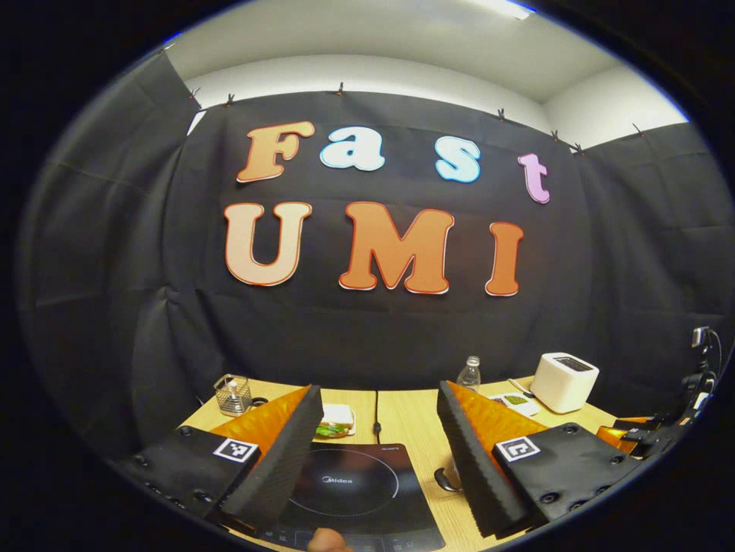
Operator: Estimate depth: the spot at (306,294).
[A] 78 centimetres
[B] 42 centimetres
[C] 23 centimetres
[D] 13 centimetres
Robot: [A] 78 centimetres
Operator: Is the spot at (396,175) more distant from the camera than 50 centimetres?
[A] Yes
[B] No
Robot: [A] Yes
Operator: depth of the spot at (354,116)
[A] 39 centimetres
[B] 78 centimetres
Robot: [B] 78 centimetres
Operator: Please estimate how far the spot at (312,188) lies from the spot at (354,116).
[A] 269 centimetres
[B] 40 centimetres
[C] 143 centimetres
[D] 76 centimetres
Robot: [B] 40 centimetres
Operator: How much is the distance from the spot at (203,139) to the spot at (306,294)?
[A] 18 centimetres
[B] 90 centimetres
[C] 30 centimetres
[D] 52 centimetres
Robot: [B] 90 centimetres
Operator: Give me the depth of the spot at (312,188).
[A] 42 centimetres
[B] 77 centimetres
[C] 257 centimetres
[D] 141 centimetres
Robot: [B] 77 centimetres
